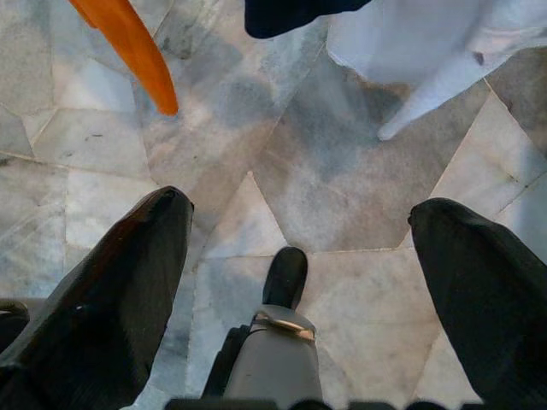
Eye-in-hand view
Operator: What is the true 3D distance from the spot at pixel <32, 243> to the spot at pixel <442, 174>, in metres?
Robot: 0.825m
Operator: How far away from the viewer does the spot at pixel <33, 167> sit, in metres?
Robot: 0.709m
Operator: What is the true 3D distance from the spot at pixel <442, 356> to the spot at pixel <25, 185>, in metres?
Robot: 0.887m
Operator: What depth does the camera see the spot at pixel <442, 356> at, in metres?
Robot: 0.636m
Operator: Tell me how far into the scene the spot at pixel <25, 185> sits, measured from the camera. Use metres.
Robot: 0.708m
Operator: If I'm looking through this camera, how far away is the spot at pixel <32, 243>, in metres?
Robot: 0.698m
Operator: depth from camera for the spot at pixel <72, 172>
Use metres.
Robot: 0.703m
